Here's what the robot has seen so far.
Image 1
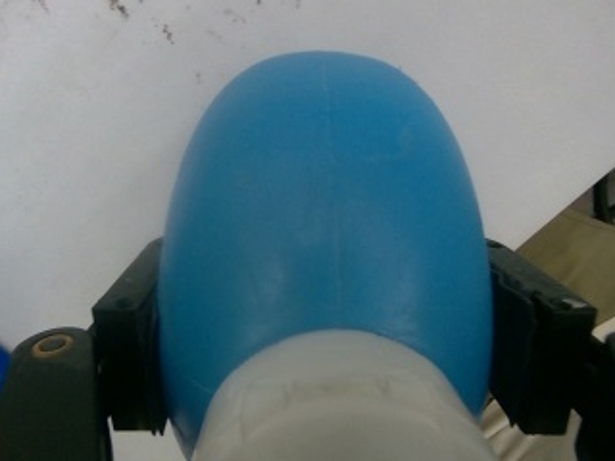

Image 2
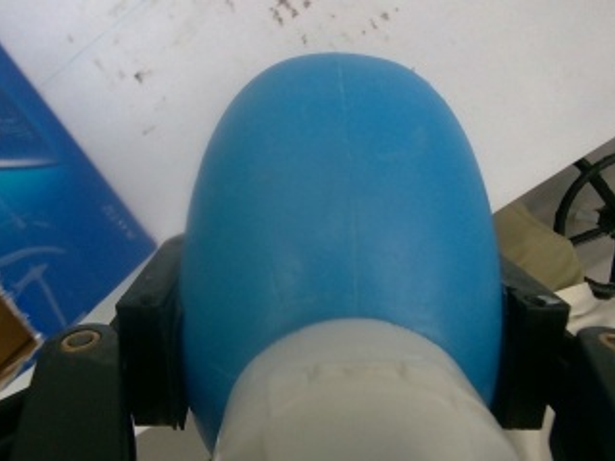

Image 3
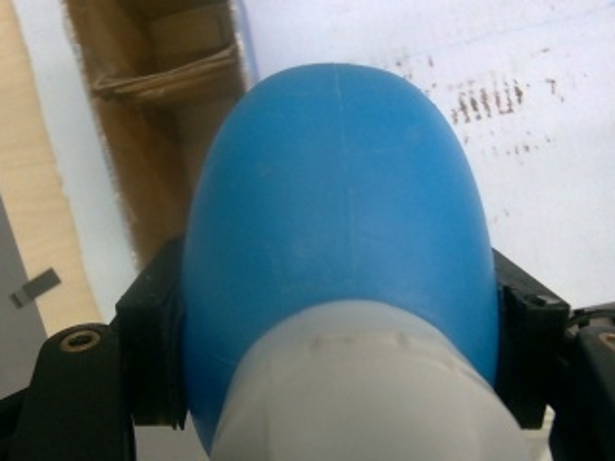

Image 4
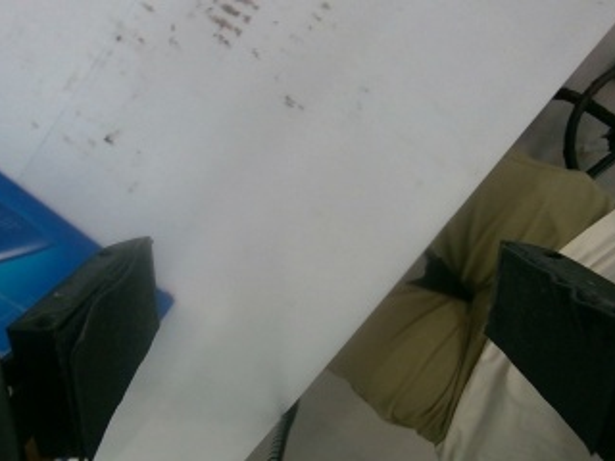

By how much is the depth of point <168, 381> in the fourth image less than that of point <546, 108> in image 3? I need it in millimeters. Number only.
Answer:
76
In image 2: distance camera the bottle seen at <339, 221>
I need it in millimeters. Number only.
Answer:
74
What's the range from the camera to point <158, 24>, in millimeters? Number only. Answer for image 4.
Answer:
308
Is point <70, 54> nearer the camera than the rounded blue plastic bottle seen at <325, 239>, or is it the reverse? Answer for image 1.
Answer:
rounded blue plastic bottle seen at <325, 239>
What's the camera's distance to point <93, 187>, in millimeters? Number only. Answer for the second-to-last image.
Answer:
443
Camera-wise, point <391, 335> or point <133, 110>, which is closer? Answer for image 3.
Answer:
point <391, 335>
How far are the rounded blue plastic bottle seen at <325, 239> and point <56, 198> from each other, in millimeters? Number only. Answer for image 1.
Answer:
197
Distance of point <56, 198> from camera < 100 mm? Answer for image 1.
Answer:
no
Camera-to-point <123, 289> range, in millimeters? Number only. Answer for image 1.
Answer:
80
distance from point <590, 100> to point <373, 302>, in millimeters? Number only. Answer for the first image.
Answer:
209
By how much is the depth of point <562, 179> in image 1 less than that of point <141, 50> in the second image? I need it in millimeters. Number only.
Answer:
91
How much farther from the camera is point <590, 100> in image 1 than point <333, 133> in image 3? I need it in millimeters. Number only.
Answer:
136
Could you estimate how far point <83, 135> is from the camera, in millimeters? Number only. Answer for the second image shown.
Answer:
329
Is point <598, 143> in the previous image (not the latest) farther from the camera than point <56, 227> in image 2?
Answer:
yes
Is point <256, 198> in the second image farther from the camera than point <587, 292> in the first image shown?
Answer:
no
